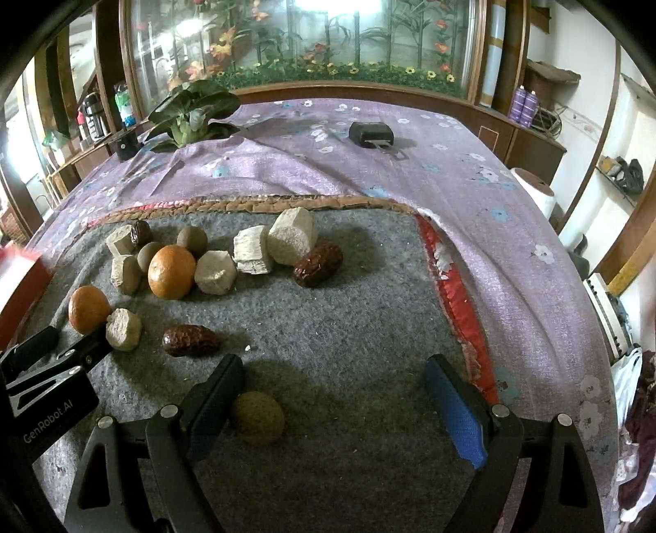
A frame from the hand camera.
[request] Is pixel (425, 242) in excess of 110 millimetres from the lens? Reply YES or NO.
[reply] YES
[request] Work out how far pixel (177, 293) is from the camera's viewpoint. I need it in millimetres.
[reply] Roughly 130 millimetres.
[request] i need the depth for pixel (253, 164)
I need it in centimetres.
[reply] About 22.8 centimetres from the camera.
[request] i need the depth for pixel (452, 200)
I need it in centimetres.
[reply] That's 21.2 centimetres.
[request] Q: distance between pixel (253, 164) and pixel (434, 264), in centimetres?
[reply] Somewhere around 20.0 centimetres.
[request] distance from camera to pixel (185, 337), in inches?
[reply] Estimated at 4.4 inches.
